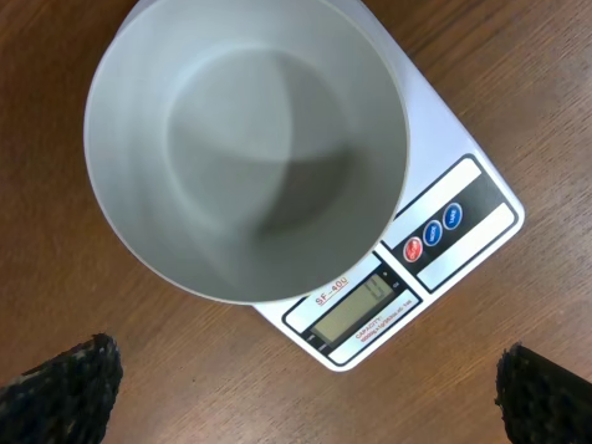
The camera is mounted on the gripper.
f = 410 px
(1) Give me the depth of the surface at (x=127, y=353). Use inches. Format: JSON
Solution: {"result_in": 10.7}
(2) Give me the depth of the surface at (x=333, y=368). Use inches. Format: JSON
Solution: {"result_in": 10.0}
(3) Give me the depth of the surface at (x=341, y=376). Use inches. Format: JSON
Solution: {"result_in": 10.8}
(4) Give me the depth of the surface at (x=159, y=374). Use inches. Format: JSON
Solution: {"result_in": 10.9}
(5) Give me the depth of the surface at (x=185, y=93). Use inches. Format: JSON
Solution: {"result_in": 7.3}
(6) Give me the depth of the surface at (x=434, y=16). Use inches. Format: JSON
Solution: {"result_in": 8.4}
